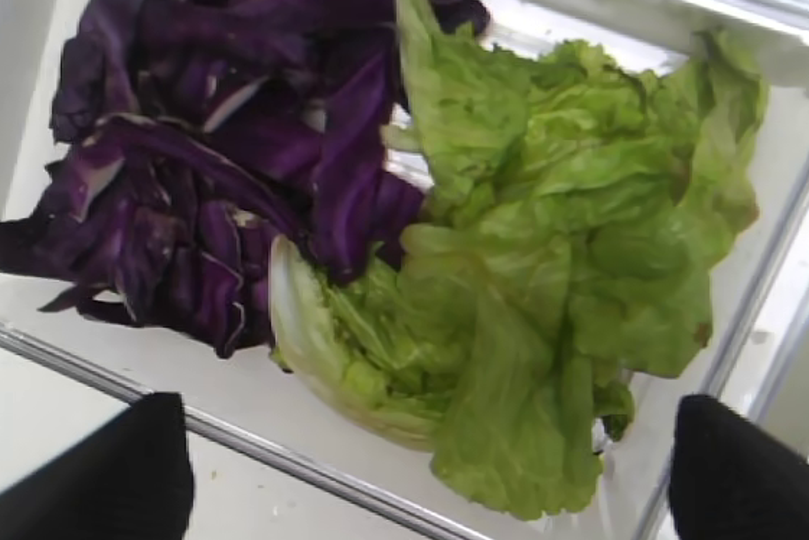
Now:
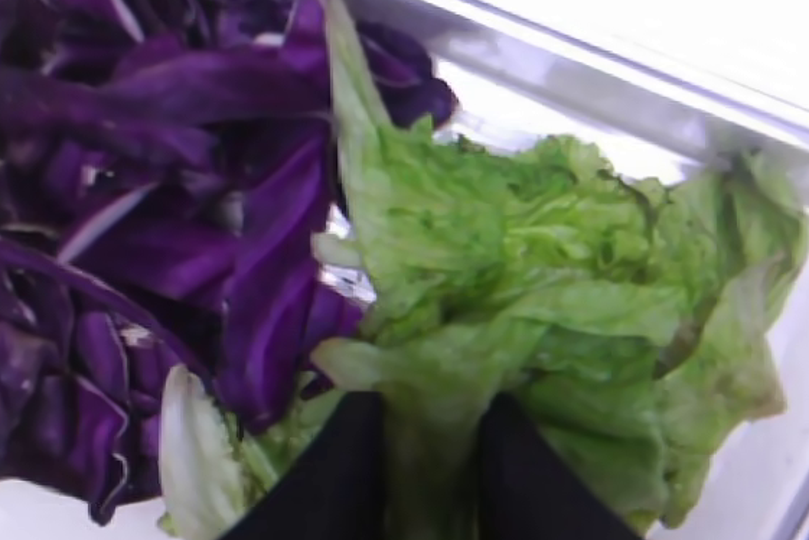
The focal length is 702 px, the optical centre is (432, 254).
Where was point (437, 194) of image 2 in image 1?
[476, 83]
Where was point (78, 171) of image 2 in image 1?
[204, 79]
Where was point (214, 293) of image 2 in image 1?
[306, 177]
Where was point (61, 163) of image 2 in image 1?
[191, 74]
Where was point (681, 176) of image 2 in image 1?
[670, 68]
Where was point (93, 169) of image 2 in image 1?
[215, 78]
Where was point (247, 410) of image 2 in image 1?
[335, 265]
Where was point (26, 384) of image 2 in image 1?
[166, 251]
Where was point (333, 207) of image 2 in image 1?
[396, 105]
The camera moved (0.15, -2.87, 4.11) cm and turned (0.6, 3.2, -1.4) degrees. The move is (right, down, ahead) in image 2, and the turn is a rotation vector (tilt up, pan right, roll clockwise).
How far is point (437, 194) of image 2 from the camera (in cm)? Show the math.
In image 1: (476, 83)
Lens distortion: small
Without the rotation = (476, 83) rotated by (-0.6, -3.2, 1.4) degrees = (441, 92)
Parallax in y = 92 - 194 = -102 px
Pixels from centre = 92 - 254 = -162 px
Depth = (focal length * move down - pixels from centre * move ahead) / parallax = (702 * (-2.87) - (-162) * 4.11) / (-102) = (-2014.74 - (-665.82)) / (-102) = -1348.92 / (-102) = 13.2 cm
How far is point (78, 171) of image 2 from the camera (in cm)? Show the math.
In image 1: (204, 79)
Lens distortion: small
Without the rotation = (204, 79) rotated by (-0.6, -3.2, 1.4) degrees = (165, 77)
Parallax in y = 77 - 171 = -94 px
Pixels from centre = 77 - 254 = -177 px
Depth = (focal length * move down - pixels from centre * move ahead) / parallax = (702 * (-2.87) - (-177) * 4.11) / (-94) = (-2014.74 - (-727.47)) / (-94) = -1287.27 / (-94) = 13.7 cm
